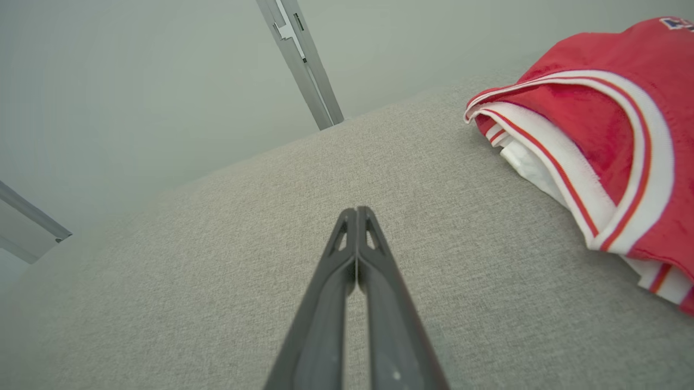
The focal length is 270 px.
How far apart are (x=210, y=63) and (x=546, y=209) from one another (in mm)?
702

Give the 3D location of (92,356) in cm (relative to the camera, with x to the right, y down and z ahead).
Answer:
(-23.2, 14.7, 23.1)

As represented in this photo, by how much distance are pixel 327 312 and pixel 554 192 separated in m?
0.20

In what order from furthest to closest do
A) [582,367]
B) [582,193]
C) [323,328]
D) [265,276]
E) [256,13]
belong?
[256,13] > [265,276] > [582,193] > [582,367] > [323,328]

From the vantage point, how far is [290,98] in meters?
0.68

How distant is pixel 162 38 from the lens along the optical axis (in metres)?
0.57

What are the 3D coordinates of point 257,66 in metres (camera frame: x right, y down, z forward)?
(-0.210, -0.304, 0.623)

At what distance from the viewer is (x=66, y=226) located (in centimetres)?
87.9

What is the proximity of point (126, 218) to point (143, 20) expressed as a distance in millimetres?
431

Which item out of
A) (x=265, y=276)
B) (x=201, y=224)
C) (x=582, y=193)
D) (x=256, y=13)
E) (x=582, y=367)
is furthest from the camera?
(x=256, y=13)

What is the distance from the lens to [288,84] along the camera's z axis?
655 millimetres

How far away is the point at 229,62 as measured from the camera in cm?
61.4

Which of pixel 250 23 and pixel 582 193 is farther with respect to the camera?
pixel 250 23

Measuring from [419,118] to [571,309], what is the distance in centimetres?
24.4

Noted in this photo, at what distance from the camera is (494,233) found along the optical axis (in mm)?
181

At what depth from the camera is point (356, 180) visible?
0.27 m

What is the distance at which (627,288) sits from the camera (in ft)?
0.44

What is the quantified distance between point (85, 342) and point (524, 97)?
0.45m

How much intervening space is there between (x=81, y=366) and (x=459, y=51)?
798 mm

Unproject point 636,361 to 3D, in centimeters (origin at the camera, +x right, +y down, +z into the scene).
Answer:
(13.2, 7.6, 11.4)

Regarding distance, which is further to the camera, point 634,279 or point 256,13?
point 256,13

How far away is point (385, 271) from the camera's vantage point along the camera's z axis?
73 millimetres
